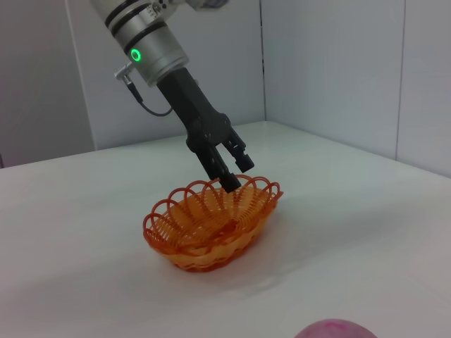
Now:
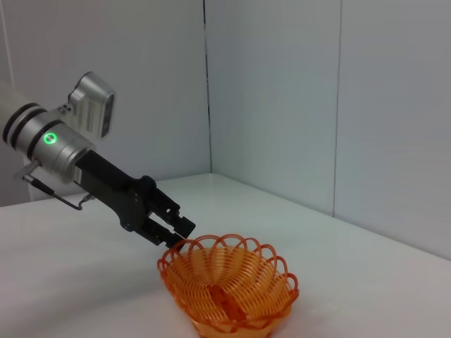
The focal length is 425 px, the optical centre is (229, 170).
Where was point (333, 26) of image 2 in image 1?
out of view
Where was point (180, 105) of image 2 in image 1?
[233, 51]
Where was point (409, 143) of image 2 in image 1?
out of view
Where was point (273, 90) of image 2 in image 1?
[332, 29]
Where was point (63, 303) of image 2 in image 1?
[135, 239]
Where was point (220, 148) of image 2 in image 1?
[274, 95]
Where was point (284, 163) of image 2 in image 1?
[342, 106]
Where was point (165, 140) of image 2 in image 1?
[219, 88]
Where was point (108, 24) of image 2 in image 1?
out of view
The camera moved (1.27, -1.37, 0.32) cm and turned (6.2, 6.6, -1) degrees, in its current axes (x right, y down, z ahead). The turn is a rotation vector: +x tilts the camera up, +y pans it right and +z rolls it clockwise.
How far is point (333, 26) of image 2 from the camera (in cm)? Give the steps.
Match in image 1: out of view, so can't triangulate
Depth ~ 64.5 cm
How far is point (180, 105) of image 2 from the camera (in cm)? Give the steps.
Match in image 1: (233, 51)
Lens distortion: small
With the camera's turn undone = (233, 51) rotated by (-6.2, -6.6, 1) degrees = (186, 99)
Parallax in x = 186 - 180 = 6 px, too small to triangulate
Depth ~ 96.8 cm
